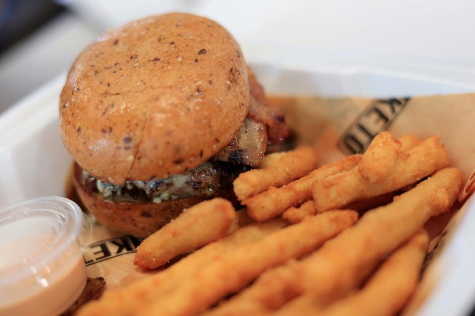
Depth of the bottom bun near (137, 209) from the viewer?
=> That's 35 centimeters.
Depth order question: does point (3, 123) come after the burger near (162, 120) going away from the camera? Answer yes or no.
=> yes
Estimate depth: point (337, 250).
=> Approximately 27 centimeters.
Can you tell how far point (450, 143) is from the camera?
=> It's 35 centimeters away.
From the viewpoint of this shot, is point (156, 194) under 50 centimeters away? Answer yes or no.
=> yes
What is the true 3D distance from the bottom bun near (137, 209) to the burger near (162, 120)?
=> Roughly 6 centimeters.
